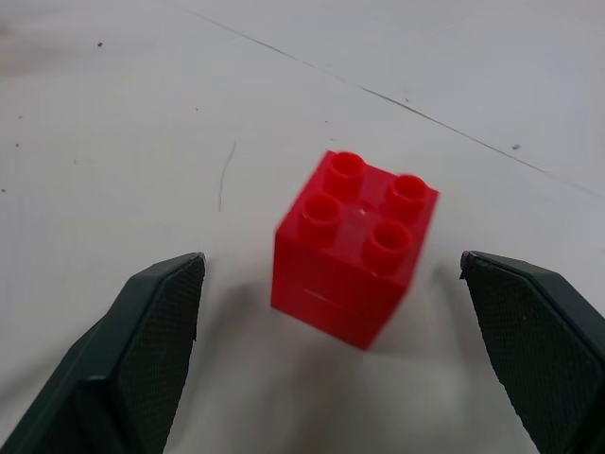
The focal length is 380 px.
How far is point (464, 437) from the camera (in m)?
0.087
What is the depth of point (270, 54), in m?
0.190
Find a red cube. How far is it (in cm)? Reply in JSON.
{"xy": [354, 246], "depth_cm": 7.9}
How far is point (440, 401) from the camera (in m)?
0.092
